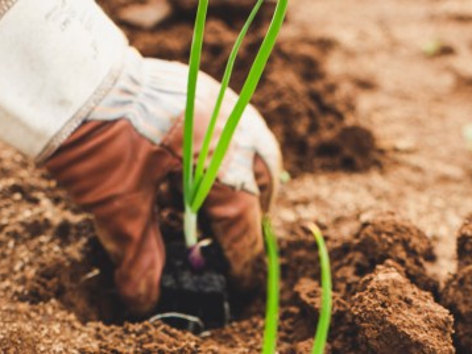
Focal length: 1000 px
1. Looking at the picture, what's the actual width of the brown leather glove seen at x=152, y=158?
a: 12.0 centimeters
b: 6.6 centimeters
a: 12.0 centimeters
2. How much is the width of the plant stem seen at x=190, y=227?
0.8 centimeters
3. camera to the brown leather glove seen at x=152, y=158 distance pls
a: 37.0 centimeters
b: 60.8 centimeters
b: 60.8 centimeters
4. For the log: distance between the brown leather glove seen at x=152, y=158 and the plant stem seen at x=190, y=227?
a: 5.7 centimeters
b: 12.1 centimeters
a: 5.7 centimeters
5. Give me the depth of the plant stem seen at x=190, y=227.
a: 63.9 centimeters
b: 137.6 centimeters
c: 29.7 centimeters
a: 63.9 centimeters
